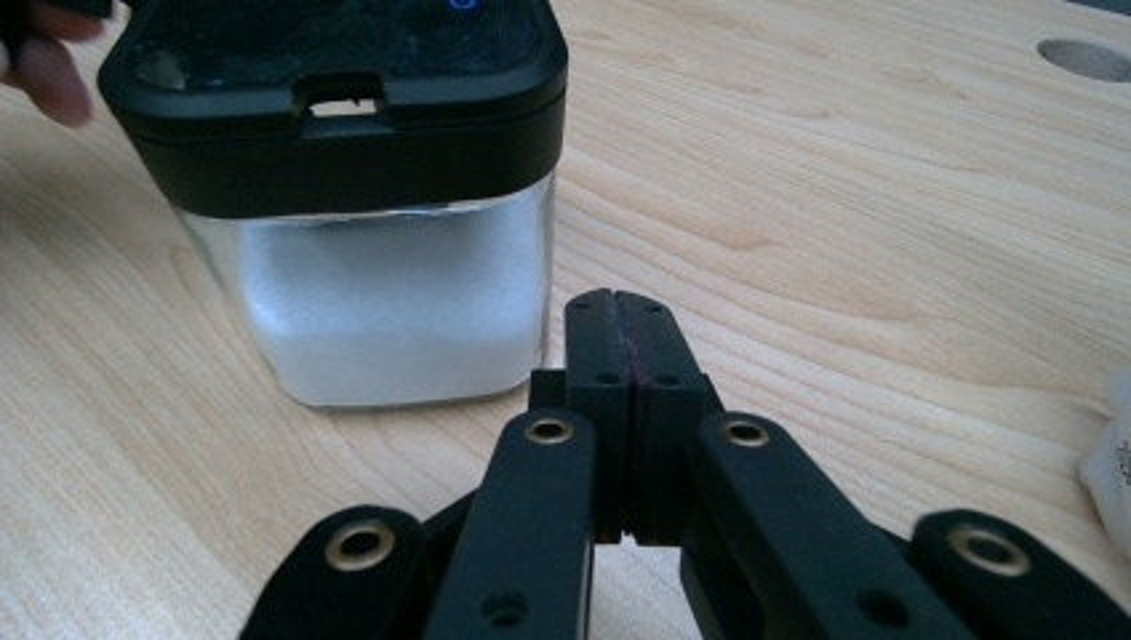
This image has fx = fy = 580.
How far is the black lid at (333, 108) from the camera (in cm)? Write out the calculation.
Actual size ≈ 6.6 cm
Endpoints: (113, 108), (561, 108)
Apparent size = 561 - 113 = 448 px
Distance = focal length × actual size / apparent size = 580 × 6.6 / 448 = 8.5 cm
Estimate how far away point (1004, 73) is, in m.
0.288
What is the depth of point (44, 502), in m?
0.129
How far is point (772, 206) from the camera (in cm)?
21.0
